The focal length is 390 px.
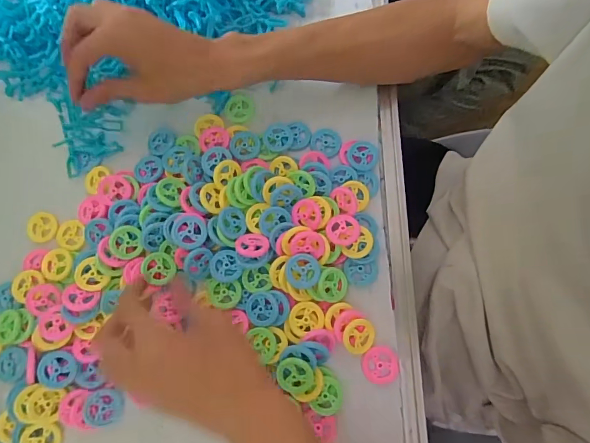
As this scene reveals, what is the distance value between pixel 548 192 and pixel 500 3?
161 mm

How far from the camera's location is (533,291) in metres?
0.34

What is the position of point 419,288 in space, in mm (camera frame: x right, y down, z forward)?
(134, 72, 419)

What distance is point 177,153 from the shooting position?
1.241 ft

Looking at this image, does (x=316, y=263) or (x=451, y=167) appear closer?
(x=316, y=263)

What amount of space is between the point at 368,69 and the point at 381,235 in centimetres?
15.5

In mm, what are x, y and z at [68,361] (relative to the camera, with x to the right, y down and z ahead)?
(-191, 118, 329)

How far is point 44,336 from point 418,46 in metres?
0.41

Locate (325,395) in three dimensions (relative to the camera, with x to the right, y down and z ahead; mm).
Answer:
(25, 142, 318)

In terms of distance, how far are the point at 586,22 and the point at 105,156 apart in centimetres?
41.3

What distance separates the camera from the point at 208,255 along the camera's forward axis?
0.35 metres

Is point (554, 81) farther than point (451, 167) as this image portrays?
No

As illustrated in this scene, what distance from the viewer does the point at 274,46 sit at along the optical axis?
0.33m

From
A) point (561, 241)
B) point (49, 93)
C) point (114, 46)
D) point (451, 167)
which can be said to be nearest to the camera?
point (114, 46)

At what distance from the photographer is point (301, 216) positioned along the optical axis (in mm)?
354

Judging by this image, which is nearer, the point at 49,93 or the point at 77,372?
the point at 77,372

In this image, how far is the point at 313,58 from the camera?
34.7 centimetres

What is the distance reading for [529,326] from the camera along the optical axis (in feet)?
1.10

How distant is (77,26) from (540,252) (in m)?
0.43

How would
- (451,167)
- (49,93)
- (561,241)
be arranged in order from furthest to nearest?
(451,167) → (49,93) → (561,241)

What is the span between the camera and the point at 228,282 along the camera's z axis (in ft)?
1.13

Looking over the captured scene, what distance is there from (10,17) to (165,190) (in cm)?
25.0

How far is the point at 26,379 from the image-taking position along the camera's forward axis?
1.095 ft
